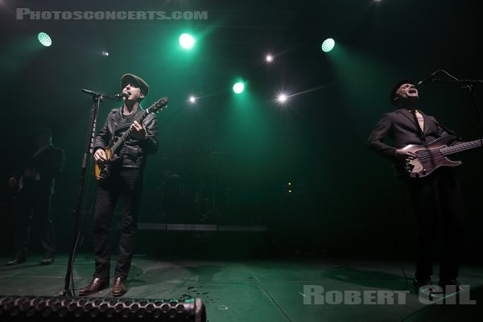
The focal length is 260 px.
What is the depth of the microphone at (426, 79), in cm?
237.2
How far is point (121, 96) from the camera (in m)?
2.572
